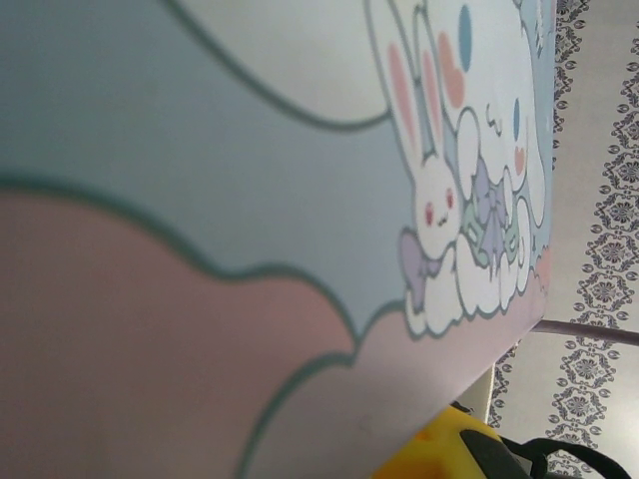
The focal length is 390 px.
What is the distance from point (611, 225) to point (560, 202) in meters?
0.075

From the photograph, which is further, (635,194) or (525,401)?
(525,401)

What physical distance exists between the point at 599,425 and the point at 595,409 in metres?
0.023

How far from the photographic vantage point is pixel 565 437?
0.591 meters

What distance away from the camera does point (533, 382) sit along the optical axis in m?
0.607

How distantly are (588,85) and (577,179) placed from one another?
140 mm

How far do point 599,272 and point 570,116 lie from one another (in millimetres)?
240

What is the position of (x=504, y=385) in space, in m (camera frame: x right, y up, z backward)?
(0.306, -0.228, -0.621)

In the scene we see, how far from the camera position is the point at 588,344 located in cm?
58.2

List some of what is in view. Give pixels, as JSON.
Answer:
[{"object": "purple cable", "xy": [589, 331]}]

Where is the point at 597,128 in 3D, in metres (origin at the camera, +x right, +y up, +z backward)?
(0.424, 0.171, -0.578)

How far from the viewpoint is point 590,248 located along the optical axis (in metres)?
0.581

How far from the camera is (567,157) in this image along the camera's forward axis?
23.26 inches

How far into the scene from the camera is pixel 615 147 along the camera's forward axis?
57.0 centimetres

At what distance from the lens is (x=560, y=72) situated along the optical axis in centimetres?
59.3

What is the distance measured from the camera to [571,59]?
1.929 ft
